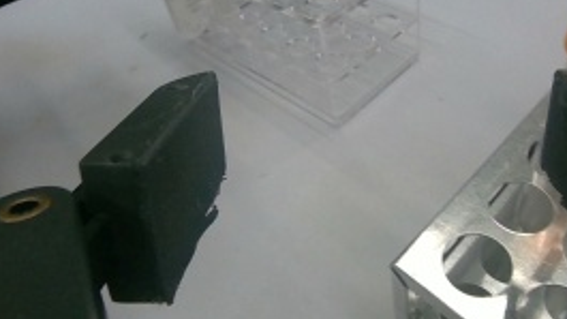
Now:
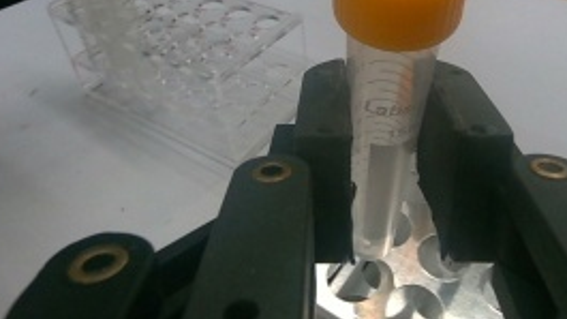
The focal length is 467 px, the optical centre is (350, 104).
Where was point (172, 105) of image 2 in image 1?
[272, 54]
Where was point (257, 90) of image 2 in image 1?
[363, 42]
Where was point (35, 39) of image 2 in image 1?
out of view
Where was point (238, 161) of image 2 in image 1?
[338, 118]
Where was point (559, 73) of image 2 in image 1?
out of view
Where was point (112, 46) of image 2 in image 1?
out of view
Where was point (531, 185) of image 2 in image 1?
on the gripper
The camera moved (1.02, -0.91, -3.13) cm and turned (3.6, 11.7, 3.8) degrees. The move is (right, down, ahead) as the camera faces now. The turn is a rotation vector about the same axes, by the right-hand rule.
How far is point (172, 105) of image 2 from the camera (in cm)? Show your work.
Same point in image 1: (272, 54)
Lens distortion: small
Corrected for the turn = (272, 54) rotated by (-3.6, -11.7, -3.8) degrees = (167, 90)
Parallax in y = 90 - 105 = -15 px
Pixels from centre = 90 - 104 = -14 px
Depth = (focal length * move down - pixels from centre * move ahead) / parallax = (467 * (-0.91) - (-14) * (-3.13)) / (-15) = (-424.97 - 43.82) / (-15) = -468.79 / (-15) = 31.3 cm
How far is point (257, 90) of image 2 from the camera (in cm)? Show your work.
Same point in image 1: (363, 42)
Lens distortion: small
Corrected for the turn = (363, 42) rotated by (-3.6, -11.7, -3.8) degrees = (264, 73)
Parallax in y = 73 - 90 = -17 px
Pixels from centre = 73 - 104 = -31 px
Depth = (focal length * move down - pixels from centre * move ahead) / parallax = (467 * (-0.91) - (-31) * (-3.13)) / (-17) = (-424.97 - 97.03) / (-17) = -522 / (-17) = 30.7 cm
